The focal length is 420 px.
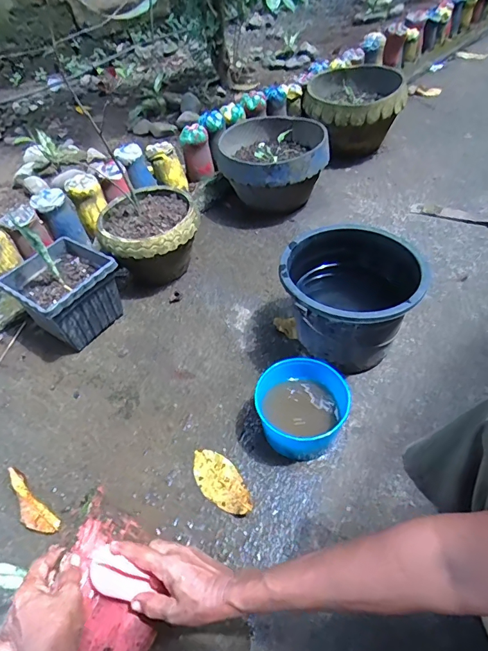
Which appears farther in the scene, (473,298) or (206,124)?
(206,124)

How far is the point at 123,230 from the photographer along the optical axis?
1.02m

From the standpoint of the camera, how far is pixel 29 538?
710 millimetres

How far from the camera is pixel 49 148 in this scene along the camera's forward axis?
161.4 cm

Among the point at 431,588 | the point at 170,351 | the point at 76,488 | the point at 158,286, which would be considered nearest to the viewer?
the point at 431,588

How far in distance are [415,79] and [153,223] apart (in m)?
1.69

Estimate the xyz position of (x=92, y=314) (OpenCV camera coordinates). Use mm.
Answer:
(-352, -25, 969)

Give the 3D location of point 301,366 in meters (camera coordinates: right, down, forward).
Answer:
(0.108, 0.076, 0.781)

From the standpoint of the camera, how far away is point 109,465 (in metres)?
0.79

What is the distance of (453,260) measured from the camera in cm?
108.6

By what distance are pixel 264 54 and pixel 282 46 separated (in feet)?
0.36

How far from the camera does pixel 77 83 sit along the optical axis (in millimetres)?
2308

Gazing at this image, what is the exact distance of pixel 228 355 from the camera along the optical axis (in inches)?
37.18

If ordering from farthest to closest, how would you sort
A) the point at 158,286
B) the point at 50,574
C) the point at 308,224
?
the point at 308,224 → the point at 158,286 → the point at 50,574

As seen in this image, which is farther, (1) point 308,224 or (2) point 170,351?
(1) point 308,224

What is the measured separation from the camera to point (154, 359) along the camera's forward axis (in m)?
0.95

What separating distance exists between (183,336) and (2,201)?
1102 mm

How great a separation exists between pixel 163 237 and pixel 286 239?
0.40m

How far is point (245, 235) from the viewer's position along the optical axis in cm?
122.8

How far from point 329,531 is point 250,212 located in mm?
978

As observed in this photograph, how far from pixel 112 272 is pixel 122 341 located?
0.550ft

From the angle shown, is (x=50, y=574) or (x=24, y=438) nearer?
(x=50, y=574)

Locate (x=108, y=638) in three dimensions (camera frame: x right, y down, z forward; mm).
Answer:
(-152, 350, 466)
